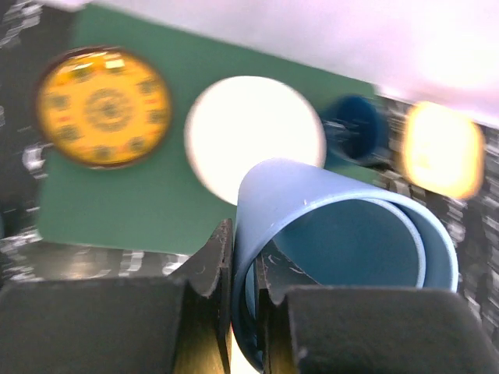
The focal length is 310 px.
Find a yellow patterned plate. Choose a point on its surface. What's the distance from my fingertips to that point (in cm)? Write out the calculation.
Where the fingertips would meet: at (246, 229), depth ≈ 14.9 cm
Yellow patterned plate: at (103, 105), depth ≈ 36.6 cm
Ahead = object depth - fingertip depth = 36.6 - 14.9 = 21.7 cm
Right of the fingertips ≈ -17.7 cm
Down from the fingertips ≈ -12.2 cm
Total distance = √(ahead² + right² + down²) = √(21.7² + (-17.7)² + (-12.2)²) = 30.5 cm
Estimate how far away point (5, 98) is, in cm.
34.2
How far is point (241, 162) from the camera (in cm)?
37.6
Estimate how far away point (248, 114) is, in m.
0.382
